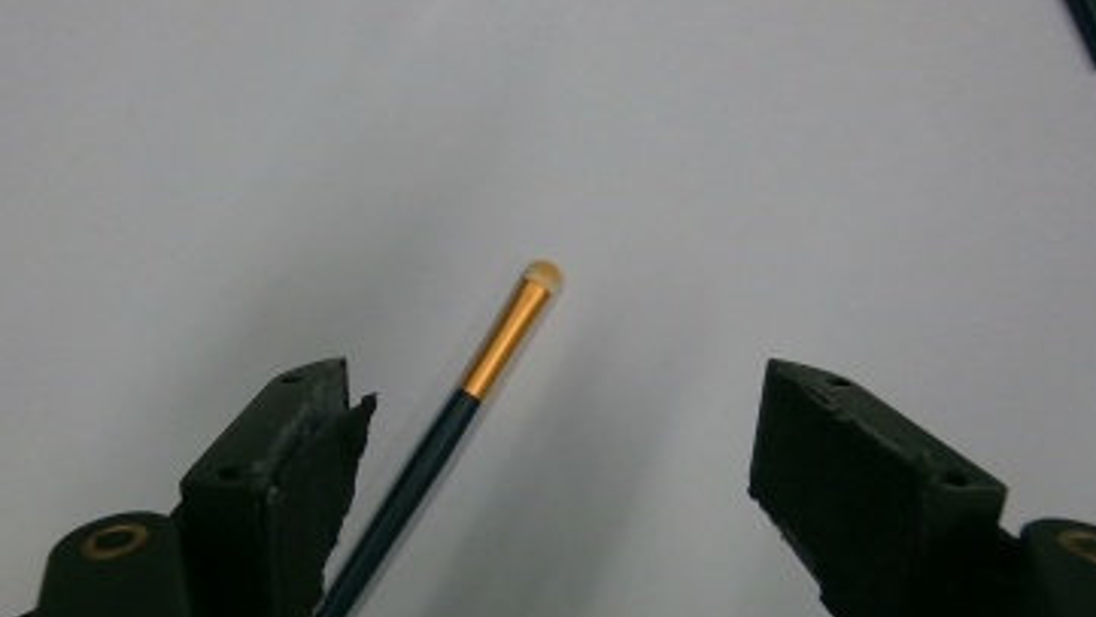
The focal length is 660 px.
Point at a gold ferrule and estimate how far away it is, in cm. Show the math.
Location: (538, 281)
Edge pixels: (469, 395), (550, 266)
Size in the image = sqrt((550 - 469)^2 + (395 - 266)^2) = 152 px
Physical size ≈ 4.3 cm
Depth = focal length * physical size / size in the image = 660 * 4.3 / 152 = 18.7 cm
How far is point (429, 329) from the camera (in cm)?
18.3
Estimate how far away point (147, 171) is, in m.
0.199
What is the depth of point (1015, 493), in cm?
16.7
